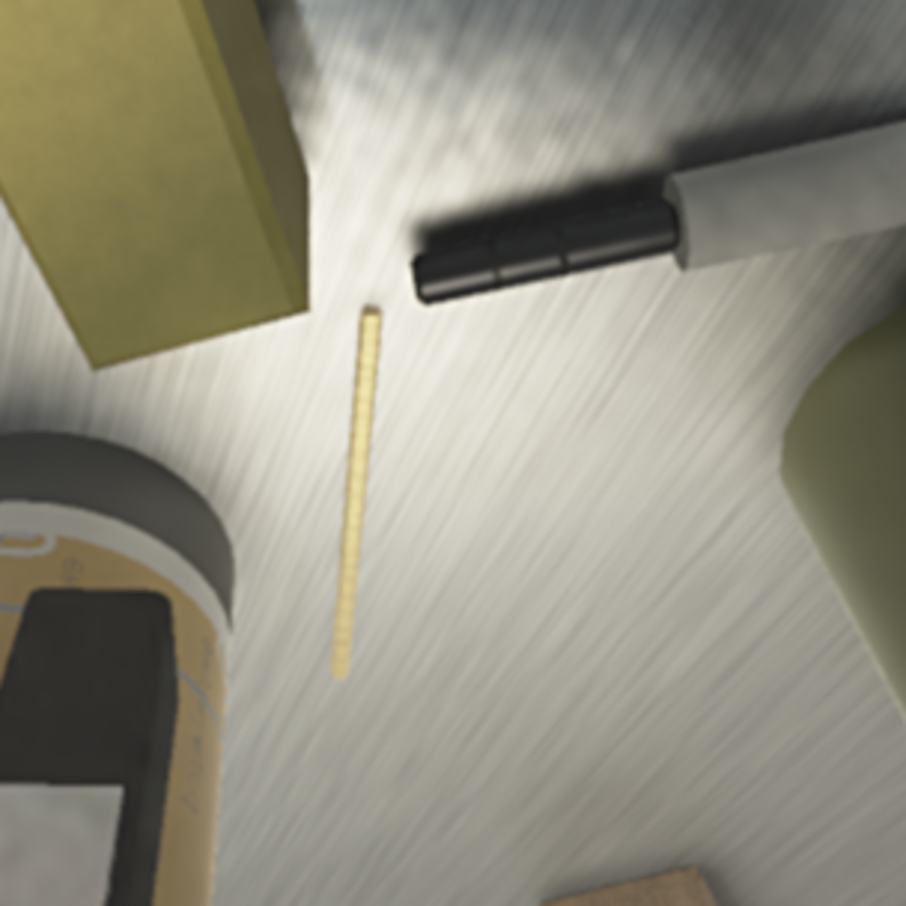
**Does the block at pixel <117, 117> appear on the right-hand side relative to the gripper? Write 1 for yes and 0 for no.**
0

**How far is the fingertip position from the driver bit at pixel <356, 481> (centimetres)?**
6.4 cm

**Is the gripper currently to the right of the plug at pixel <779, 201>, so that it must move left? Write 1 for yes and 0 for no.**
0

